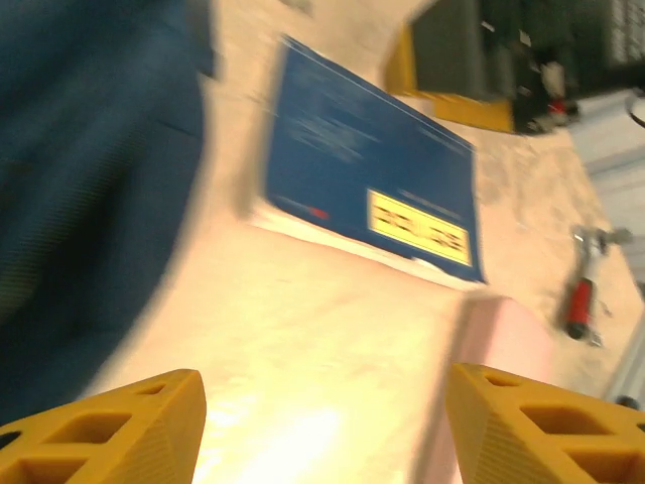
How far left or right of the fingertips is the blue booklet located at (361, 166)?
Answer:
Right: 26mm
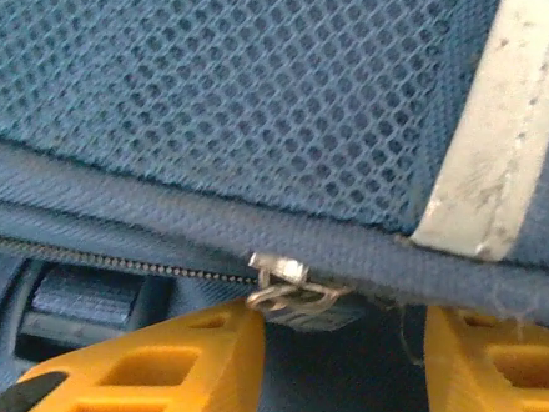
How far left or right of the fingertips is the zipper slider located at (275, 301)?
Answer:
Left: 11mm
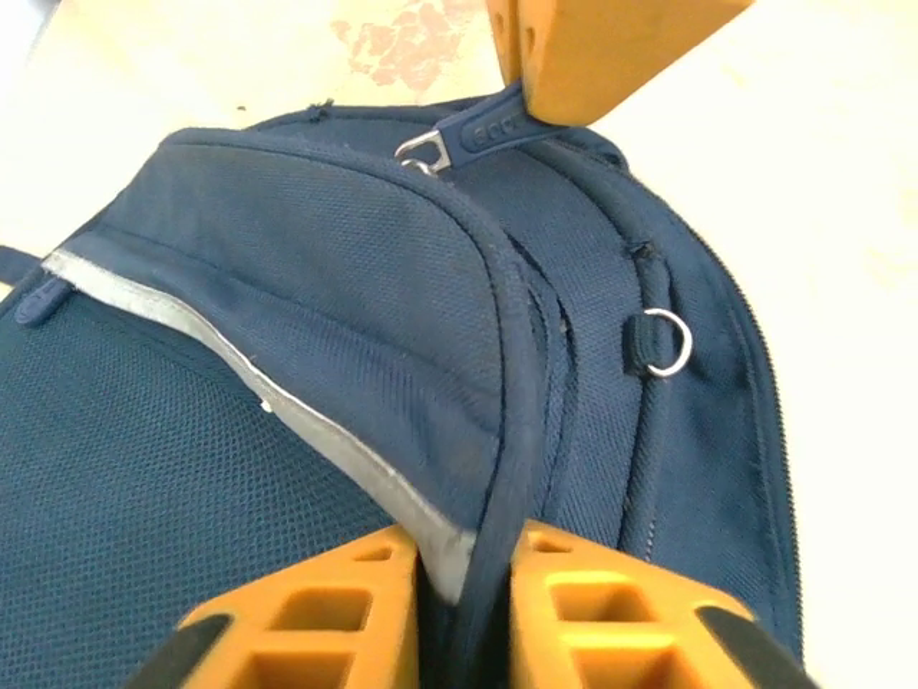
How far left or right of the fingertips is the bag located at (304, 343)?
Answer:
Left: 31mm
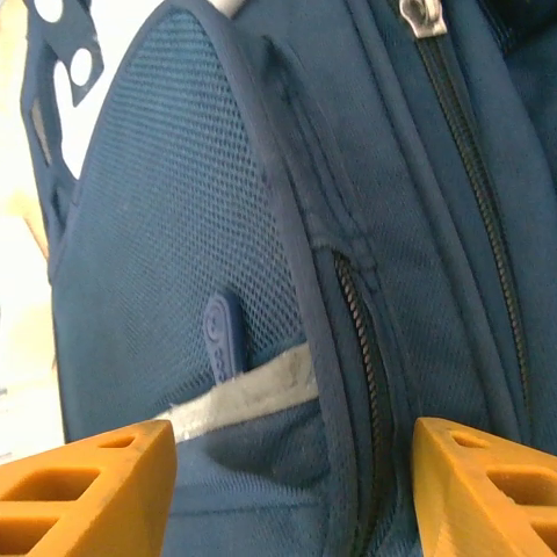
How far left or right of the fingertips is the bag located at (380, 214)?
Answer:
Right: 18mm
